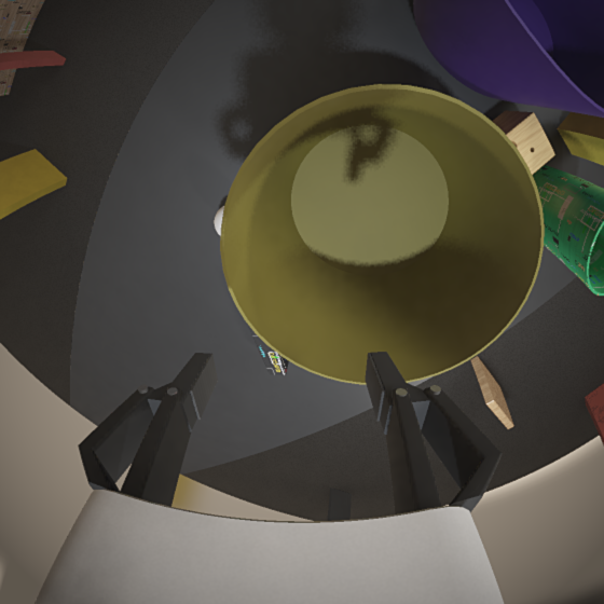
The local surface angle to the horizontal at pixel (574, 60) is 85°.
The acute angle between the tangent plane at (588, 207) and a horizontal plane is 90°.
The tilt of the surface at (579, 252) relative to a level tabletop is 90°.
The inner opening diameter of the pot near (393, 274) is 211 millimetres.
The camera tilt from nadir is 37°.
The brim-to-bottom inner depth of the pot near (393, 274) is 143 millimetres.
